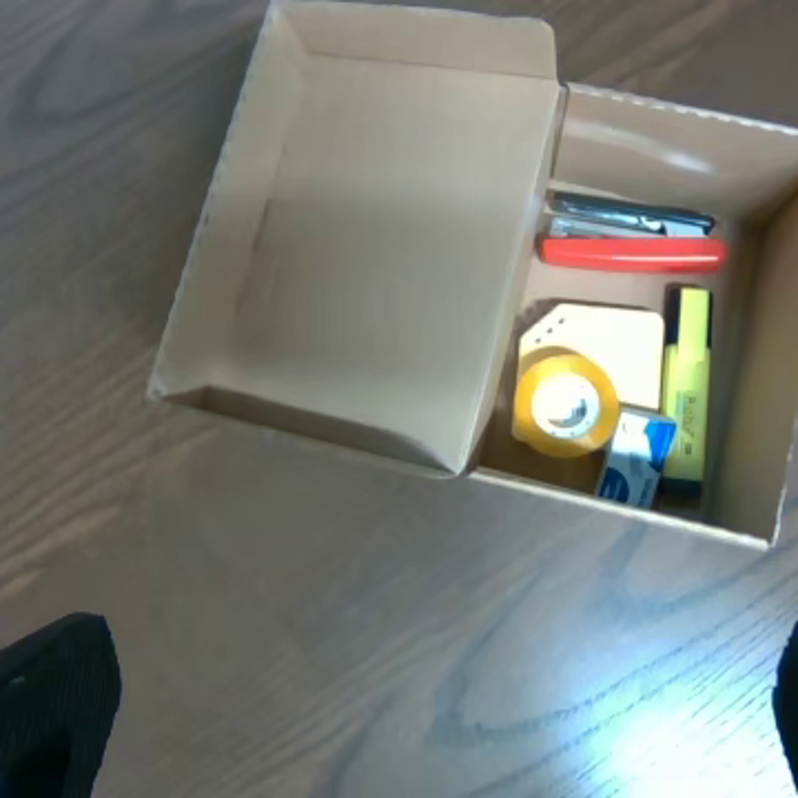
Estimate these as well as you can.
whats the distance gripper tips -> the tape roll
It measures 30.9 centimeters.
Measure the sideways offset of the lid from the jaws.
I'd say 3.9 centimeters to the left.
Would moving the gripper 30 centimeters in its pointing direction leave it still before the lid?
No.
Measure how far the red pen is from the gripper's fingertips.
Close to 35.4 centimeters.
